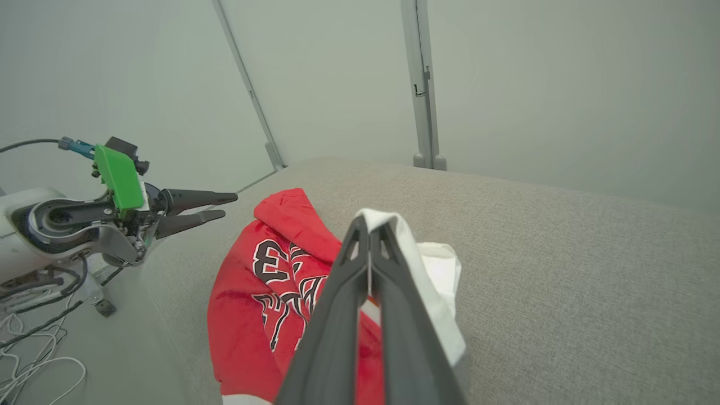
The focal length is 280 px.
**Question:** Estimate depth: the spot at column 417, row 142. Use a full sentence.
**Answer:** The camera sees the spot at column 417, row 142 at a depth of 858 mm.

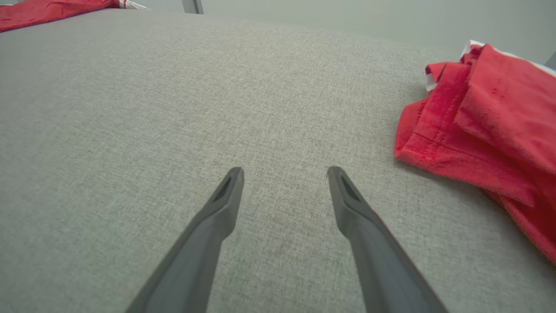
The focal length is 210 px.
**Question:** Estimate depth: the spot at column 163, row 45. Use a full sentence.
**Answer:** The camera sees the spot at column 163, row 45 at a depth of 239 mm.

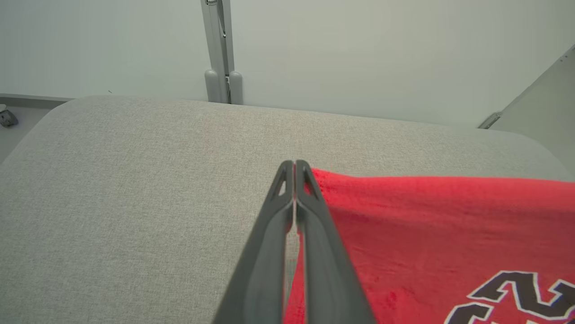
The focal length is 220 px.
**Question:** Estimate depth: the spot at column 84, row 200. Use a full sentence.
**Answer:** The camera sees the spot at column 84, row 200 at a depth of 246 mm.

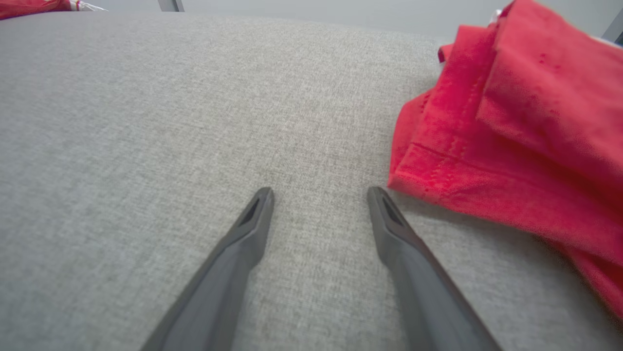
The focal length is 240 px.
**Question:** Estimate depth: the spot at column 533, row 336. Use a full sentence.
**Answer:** The camera sees the spot at column 533, row 336 at a depth of 66 mm.

